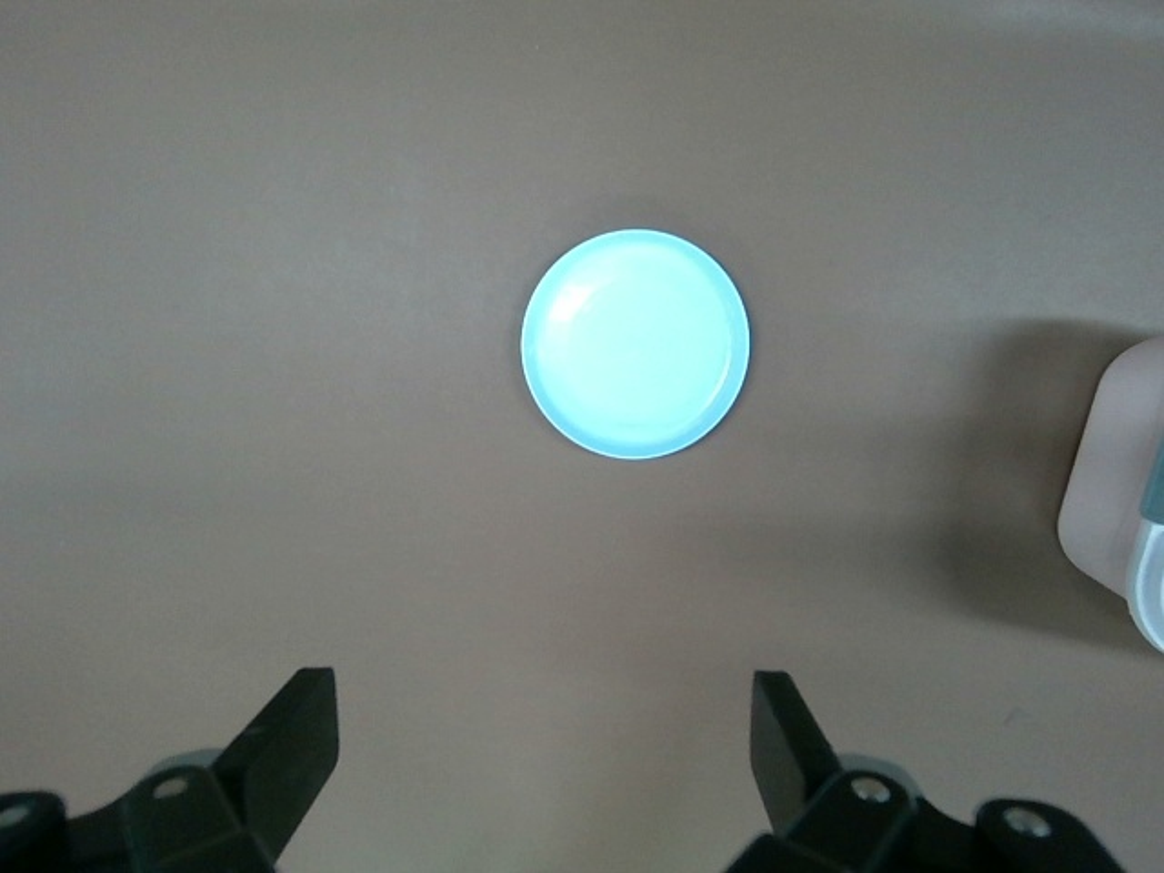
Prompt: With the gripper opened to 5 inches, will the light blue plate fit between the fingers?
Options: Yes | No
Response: No

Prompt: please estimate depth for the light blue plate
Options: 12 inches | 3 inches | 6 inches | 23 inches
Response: 23 inches

